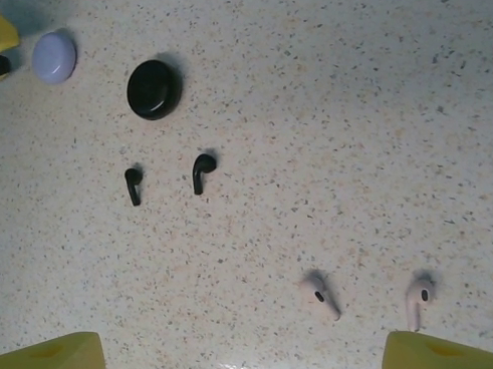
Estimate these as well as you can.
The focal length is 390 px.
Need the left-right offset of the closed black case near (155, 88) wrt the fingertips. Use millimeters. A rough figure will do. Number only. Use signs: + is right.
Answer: -68
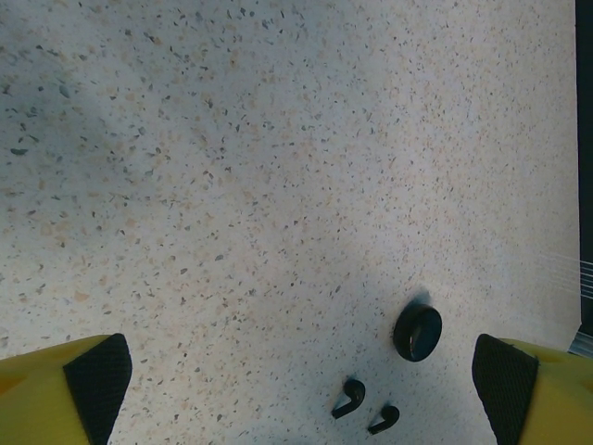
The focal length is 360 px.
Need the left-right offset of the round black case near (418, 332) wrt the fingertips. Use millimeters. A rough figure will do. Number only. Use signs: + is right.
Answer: 94
